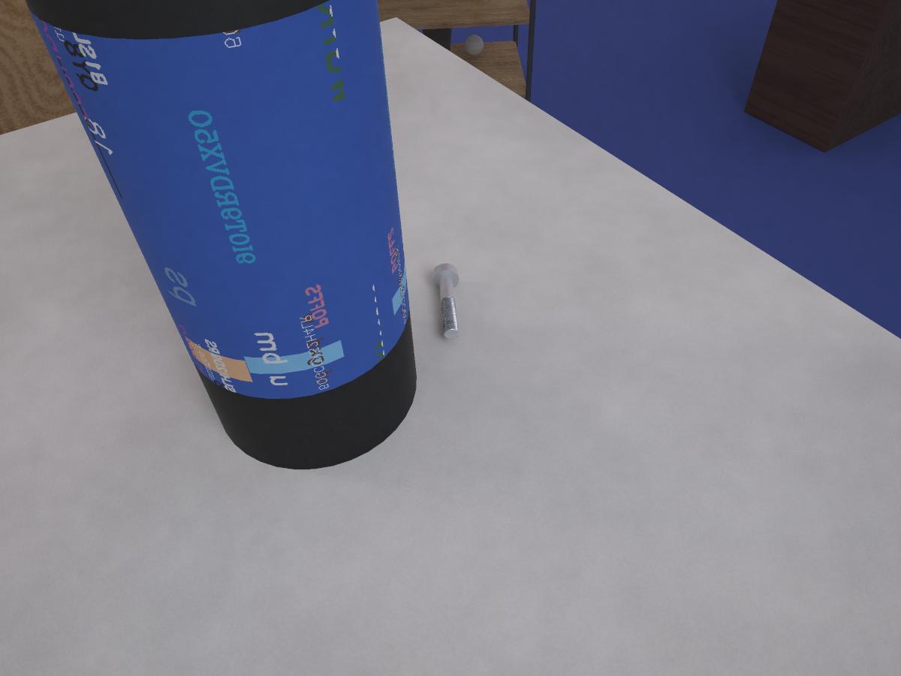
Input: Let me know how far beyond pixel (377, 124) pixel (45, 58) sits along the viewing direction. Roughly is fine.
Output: 32 cm
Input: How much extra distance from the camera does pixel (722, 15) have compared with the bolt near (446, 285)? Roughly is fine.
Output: 216 cm
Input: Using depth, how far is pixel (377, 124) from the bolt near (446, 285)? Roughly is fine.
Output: 12 cm
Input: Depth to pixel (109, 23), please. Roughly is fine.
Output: 13 cm
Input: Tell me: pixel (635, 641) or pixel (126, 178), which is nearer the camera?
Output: Pixel (126, 178)
